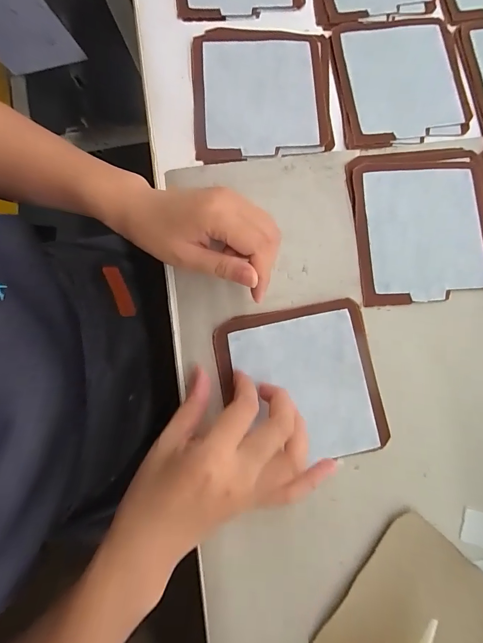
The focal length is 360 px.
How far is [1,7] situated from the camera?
0.518 m

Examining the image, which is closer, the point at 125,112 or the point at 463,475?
the point at 463,475

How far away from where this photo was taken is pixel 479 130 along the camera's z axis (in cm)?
30.2

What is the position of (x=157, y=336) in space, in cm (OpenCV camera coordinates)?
(-9.0, 1.1, 41.7)

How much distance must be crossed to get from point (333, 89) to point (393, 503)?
0.379m

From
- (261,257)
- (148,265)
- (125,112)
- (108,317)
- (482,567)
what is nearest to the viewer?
(261,257)

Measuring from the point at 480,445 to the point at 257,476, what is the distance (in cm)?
19.6

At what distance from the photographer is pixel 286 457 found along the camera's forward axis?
259 millimetres

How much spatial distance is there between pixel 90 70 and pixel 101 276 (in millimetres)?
808

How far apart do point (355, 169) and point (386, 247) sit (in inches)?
3.19

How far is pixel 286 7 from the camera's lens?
31.9 cm

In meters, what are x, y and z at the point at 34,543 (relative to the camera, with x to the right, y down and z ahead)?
(-0.137, 0.146, 0.283)

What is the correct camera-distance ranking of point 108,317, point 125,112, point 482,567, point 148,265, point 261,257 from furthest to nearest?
point 125,112 > point 148,265 > point 108,317 > point 482,567 > point 261,257

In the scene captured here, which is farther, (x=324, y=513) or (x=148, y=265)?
(x=148, y=265)

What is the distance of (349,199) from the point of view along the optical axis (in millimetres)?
312

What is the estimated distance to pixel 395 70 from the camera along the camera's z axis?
30.3 cm

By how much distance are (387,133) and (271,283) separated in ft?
0.608

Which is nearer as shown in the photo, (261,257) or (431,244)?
(261,257)

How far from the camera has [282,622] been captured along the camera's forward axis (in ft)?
0.997

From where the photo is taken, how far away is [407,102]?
30.2cm

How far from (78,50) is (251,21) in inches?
18.27

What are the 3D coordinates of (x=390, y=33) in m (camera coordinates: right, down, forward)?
(0.152, -0.295, 0.309)

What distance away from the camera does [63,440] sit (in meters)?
0.304
